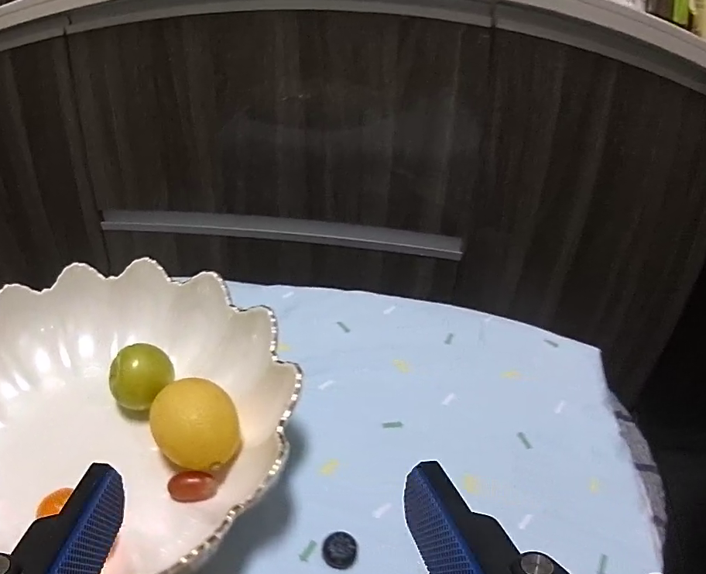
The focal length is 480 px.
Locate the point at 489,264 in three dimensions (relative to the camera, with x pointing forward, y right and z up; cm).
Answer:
(71.2, 21.0, 3.7)

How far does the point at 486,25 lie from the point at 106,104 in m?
0.541

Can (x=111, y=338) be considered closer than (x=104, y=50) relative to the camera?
Yes

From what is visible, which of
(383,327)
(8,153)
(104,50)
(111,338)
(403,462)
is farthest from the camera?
(8,153)

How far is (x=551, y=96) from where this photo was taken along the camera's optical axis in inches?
22.07

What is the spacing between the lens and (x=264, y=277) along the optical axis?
75.9cm

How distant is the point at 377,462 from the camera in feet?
1.006

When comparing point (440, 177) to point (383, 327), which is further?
point (440, 177)

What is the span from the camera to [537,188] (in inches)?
25.02

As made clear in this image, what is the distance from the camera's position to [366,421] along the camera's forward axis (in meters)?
0.336

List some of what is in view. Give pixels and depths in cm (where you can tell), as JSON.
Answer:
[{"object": "small red tomato", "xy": [193, 486], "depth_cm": 25.4}, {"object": "orange", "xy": [55, 501]}, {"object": "yellow lemon", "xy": [195, 423], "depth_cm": 25.7}, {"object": "blueberry", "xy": [340, 549], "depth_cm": 24.2}, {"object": "white scalloped bowl", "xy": [8, 427], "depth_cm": 27.6}, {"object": "green fruit", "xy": [141, 375], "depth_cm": 28.8}]

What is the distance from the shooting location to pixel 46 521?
73 mm

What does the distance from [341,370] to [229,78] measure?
435 millimetres

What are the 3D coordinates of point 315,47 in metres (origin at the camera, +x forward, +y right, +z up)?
(0.560, -0.036, 0.309)

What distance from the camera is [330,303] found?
1.470ft

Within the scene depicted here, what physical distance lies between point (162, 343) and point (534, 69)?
0.546 meters

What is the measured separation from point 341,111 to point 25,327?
1.521ft

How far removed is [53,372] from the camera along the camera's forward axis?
1.062 ft
